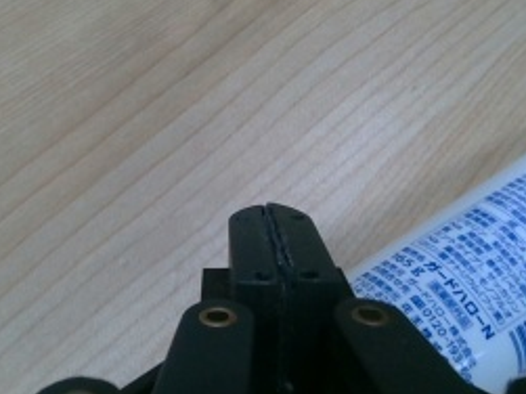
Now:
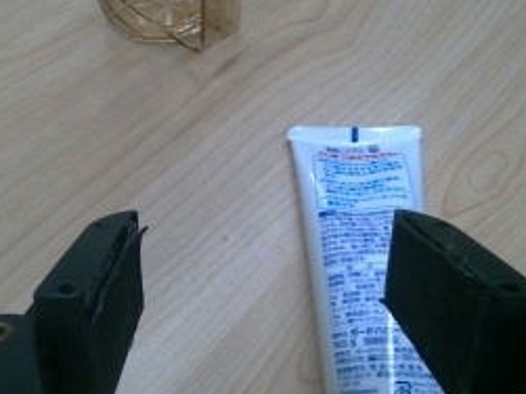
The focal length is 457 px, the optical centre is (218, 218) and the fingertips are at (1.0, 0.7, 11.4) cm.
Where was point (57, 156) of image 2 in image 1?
[18, 98]
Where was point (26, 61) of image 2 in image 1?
out of view
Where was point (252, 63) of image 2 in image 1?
out of view
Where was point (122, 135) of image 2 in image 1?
[110, 69]
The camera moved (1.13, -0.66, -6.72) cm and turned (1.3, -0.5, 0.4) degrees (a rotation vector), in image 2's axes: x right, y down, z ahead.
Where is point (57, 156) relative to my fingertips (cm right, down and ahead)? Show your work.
Match in image 1: (18, 98)
Lens distortion: small
Without the rotation = (18, 98) rotated by (-1.3, 0.5, -0.4) degrees = (23, 111)
Parallax in y = 111 - 156 = -45 px
Pixels from centre = 111 - 218 = -107 px
Depth = (focal length · move down - pixels from centre · move ahead) / parallax = (457 · (-0.66) - (-107) · (-6.72)) / (-45) = (-301.62 - 719.04) / (-45) = -1020.66 / (-45) = 22.7 cm
Right of the camera = (x - centre x) · depth / focal length = (57 - 218) · 22.7 / 457 = -8.0 cm
Down from the camera = (y - centre y) · depth / focal length = (156 - 218) · 22.7 / 457 = -3.1 cm
Offset = (right, down, depth) - fingertips = (-8.0, -3.1, 22.7) - (1.0, 0.7, 11.4) = (-9.0, -3.8, 11.3) cm
Between the fingers? no
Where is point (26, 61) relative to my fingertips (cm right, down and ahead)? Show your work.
Match in image 1: out of view, so can't triangulate
Estimated depth ≈ 25.0 cm
Right of the camera = (x - centre x) · depth / focal length = (26 - 218) · 25.0 / 457 = -10.5 cm
Down from the camera = (y - centre y) · depth / focal length = (61 - 218) · 25.0 / 457 = -8.6 cm
Offset = (right, down, depth) - fingertips = (-10.5, -8.6, 25.0) - (1.0, 0.7, 11.4) = (-11.5, -9.3, 13.6) cm
Between the fingers? no
